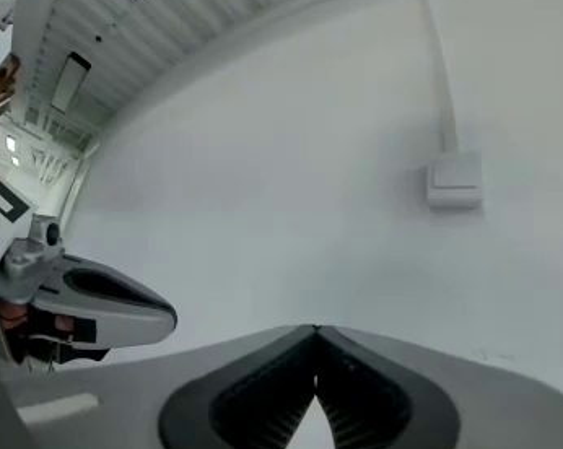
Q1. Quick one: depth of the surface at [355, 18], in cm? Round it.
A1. around 62 cm

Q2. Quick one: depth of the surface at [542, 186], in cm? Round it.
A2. around 25 cm

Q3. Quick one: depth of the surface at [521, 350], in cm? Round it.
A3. around 22 cm

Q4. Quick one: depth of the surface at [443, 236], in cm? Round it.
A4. around 33 cm

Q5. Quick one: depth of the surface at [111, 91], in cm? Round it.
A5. around 212 cm

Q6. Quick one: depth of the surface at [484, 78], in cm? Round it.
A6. around 34 cm

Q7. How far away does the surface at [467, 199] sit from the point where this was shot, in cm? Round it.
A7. around 29 cm

